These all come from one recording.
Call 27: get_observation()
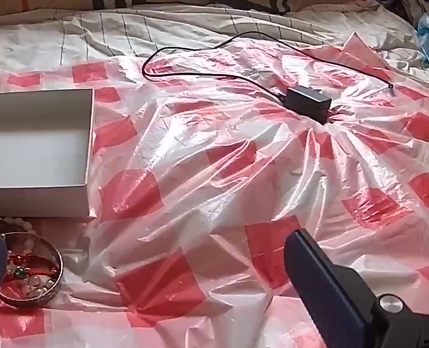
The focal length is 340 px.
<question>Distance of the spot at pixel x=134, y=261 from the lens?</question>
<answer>Approx. 23.5 cm</answer>
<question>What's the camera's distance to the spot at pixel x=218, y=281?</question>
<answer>Approx. 22.1 cm</answer>
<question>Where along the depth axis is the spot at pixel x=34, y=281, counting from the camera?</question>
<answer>Approx. 20.6 cm</answer>
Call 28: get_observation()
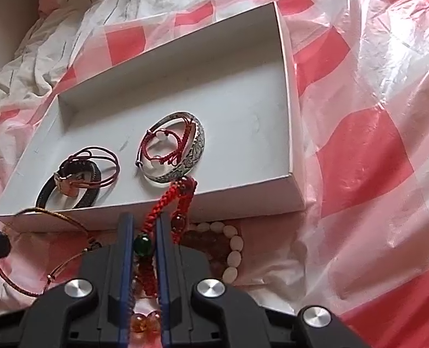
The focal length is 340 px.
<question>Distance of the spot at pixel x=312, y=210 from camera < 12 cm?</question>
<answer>No</answer>
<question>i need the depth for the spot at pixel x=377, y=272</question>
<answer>Approx. 13.5 cm</answer>
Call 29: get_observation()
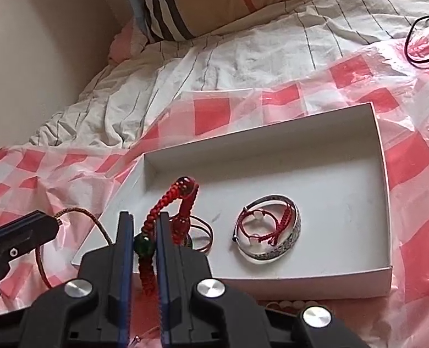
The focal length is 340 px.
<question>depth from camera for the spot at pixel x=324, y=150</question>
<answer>Approx. 33.5 cm</answer>
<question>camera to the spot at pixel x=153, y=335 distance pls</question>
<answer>Approx. 24.5 cm</answer>
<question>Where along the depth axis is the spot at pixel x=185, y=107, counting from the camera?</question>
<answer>Approx. 50.6 cm</answer>
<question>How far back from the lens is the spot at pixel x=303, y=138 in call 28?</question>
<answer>Approx. 21.4 cm</answer>
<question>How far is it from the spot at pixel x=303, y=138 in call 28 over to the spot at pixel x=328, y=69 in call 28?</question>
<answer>Approx. 6.0 cm</answer>
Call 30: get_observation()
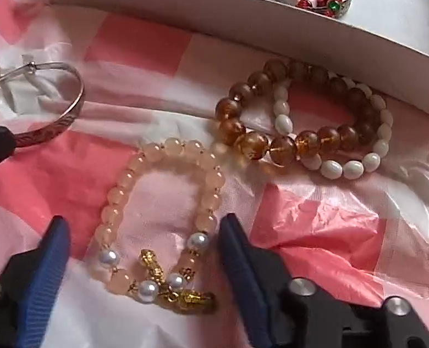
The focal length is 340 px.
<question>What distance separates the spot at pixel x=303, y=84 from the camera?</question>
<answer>Approx. 16.2 cm</answer>
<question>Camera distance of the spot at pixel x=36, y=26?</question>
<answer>Approx. 18.6 cm</answer>
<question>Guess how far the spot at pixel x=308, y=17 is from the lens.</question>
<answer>Approx. 14.3 cm</answer>
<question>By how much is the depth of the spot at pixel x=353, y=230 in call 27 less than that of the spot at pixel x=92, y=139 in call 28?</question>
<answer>7.3 cm</answer>
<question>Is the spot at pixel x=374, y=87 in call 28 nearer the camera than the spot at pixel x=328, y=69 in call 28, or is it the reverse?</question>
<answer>The spot at pixel x=374, y=87 in call 28</answer>
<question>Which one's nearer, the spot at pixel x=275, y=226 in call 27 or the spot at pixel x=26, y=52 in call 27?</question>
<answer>The spot at pixel x=275, y=226 in call 27</answer>
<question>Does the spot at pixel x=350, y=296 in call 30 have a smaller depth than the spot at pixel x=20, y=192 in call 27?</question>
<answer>Yes</answer>
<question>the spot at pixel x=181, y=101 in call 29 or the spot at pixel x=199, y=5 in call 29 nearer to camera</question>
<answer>The spot at pixel x=181, y=101 in call 29</answer>
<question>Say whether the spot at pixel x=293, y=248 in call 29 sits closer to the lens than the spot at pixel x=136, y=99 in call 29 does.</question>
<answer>Yes</answer>
